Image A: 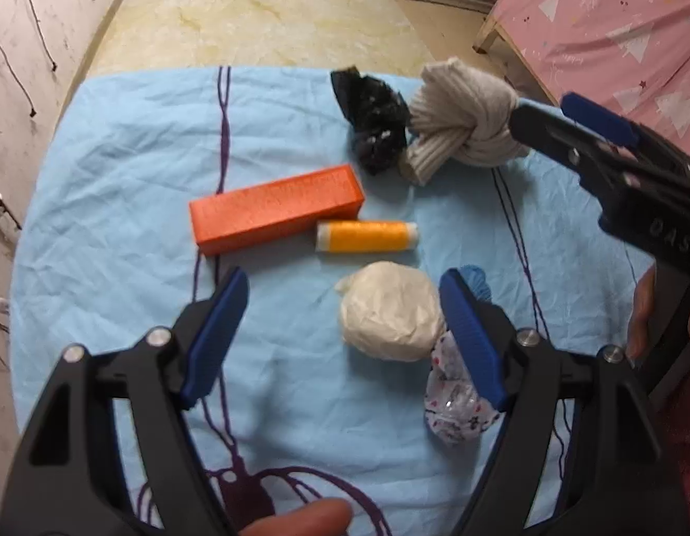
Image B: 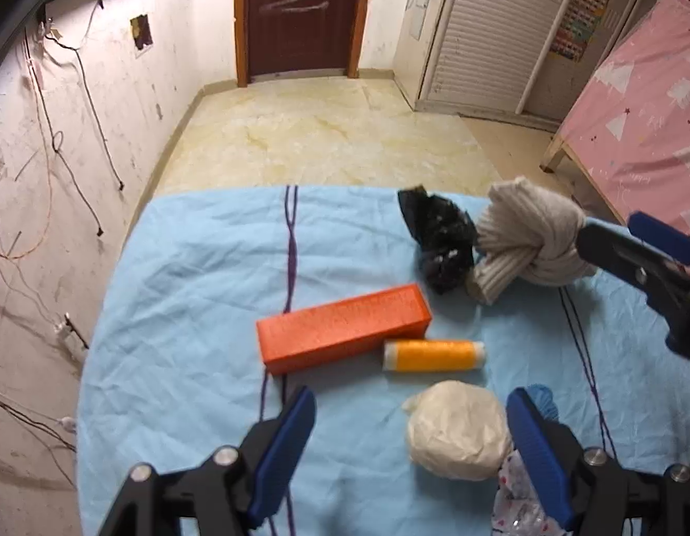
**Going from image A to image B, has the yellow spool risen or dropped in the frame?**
dropped

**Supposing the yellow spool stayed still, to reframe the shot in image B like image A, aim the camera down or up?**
down

